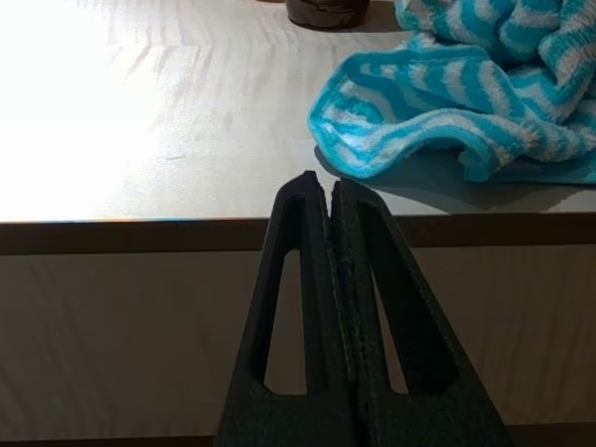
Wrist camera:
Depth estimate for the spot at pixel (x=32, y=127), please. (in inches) Estimated at 13.9 in.
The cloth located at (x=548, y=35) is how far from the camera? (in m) Looks like 0.317 m.
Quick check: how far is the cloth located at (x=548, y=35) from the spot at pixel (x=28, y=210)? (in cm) Best guess: 26.3 cm.
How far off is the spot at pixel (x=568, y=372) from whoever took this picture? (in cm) Roughly 37.7 cm.
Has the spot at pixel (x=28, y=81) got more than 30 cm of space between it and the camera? yes
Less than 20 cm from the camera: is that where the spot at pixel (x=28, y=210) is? no
